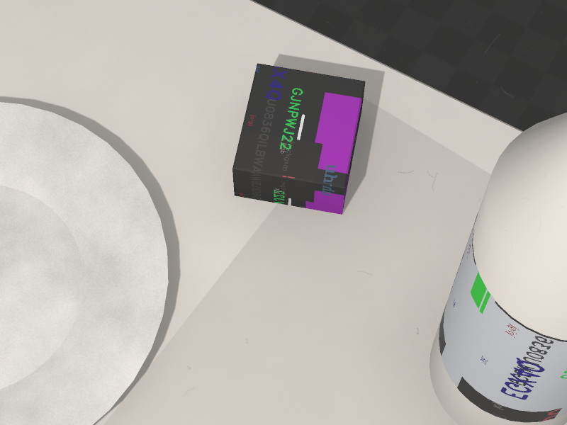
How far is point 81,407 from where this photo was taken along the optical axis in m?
0.59

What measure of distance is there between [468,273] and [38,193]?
0.26 meters

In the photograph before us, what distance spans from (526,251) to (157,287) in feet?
0.78

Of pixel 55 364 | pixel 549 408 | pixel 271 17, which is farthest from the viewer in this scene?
pixel 271 17

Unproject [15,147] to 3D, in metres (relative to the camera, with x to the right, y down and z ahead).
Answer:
(-0.140, -0.034, 0.647)

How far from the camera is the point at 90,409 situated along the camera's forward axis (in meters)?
0.58

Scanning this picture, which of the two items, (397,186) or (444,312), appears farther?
(397,186)

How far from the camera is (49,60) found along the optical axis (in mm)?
683

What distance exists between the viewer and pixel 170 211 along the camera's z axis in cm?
64.4

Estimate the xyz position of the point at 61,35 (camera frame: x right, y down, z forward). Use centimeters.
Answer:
(-12.3, -9.9, 69.0)

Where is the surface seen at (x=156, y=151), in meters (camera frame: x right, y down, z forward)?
(-0.068, -0.032, 0.659)

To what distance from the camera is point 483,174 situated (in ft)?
2.15

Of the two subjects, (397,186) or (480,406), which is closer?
(480,406)

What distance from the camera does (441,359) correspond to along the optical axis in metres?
0.57

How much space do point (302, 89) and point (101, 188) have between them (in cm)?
11.5

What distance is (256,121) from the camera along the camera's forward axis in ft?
2.07

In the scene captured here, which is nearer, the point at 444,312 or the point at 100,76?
the point at 444,312

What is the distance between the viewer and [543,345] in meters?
0.47

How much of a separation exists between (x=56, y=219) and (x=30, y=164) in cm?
3.3

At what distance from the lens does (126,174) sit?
0.64 metres

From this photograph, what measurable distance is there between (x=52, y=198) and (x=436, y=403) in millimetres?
221

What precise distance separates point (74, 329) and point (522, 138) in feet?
0.88

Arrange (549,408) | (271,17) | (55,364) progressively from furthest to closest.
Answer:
1. (271,17)
2. (55,364)
3. (549,408)
